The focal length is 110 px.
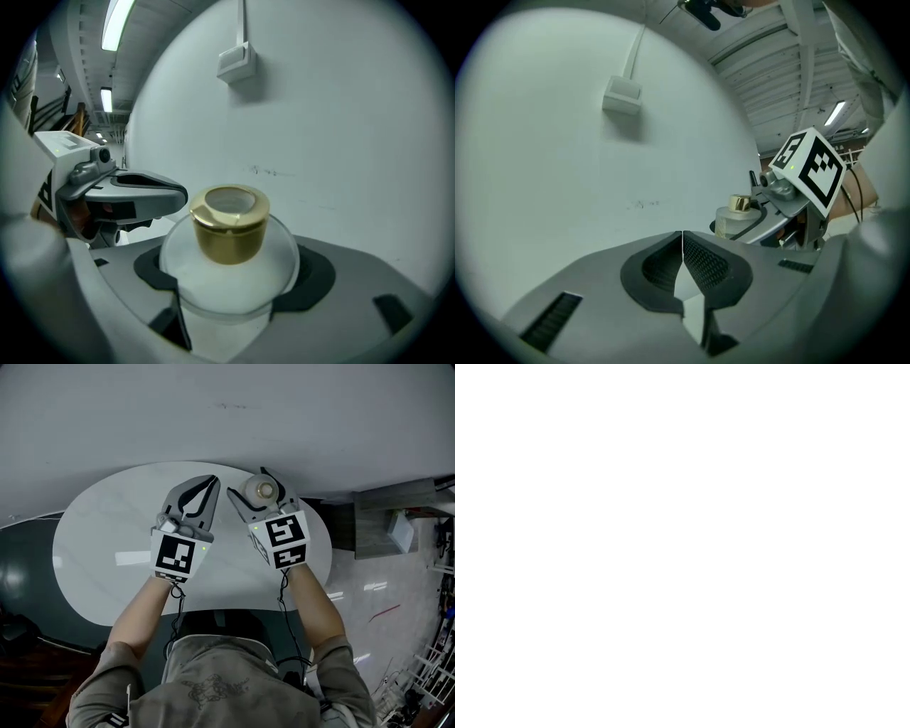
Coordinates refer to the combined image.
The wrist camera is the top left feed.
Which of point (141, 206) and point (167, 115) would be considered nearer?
point (141, 206)

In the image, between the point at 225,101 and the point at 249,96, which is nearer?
the point at 249,96

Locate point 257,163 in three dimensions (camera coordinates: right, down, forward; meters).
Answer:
(0.060, -0.037, 0.220)

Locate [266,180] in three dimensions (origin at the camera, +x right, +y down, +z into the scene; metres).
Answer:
(0.078, -0.001, 0.212)

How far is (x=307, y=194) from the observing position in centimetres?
16.7

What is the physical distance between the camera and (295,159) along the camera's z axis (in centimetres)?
17.2

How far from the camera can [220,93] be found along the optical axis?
0.814 ft

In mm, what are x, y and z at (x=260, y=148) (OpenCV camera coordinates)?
(67, -66, 209)

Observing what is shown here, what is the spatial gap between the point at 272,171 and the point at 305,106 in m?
0.137

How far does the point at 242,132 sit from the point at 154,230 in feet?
1.951

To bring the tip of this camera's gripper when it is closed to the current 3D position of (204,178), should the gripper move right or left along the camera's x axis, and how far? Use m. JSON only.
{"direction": "left", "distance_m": 0.069}

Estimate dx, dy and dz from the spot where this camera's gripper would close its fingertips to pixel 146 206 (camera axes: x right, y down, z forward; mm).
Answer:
(-71, -29, -20)

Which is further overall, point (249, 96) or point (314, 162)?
point (249, 96)

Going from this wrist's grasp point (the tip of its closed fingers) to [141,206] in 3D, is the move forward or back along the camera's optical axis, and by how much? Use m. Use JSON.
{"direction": "back", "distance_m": 0.023}

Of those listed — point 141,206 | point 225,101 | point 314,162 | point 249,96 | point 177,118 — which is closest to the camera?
point 141,206

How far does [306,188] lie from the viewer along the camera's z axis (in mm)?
166

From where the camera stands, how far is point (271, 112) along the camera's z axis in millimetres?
182

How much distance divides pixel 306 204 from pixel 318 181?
4.9 cm

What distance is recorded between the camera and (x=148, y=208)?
0.088 m

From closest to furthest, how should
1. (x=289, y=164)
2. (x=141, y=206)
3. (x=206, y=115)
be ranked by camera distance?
(x=141, y=206)
(x=289, y=164)
(x=206, y=115)

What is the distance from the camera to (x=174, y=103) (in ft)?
1.343

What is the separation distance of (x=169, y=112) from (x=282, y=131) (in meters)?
0.543

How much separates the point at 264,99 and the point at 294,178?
16.9 centimetres

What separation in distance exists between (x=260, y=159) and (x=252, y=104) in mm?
125

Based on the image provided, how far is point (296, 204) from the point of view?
7.10 inches

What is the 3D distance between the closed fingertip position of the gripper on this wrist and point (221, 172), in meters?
0.194

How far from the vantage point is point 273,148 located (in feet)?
0.634
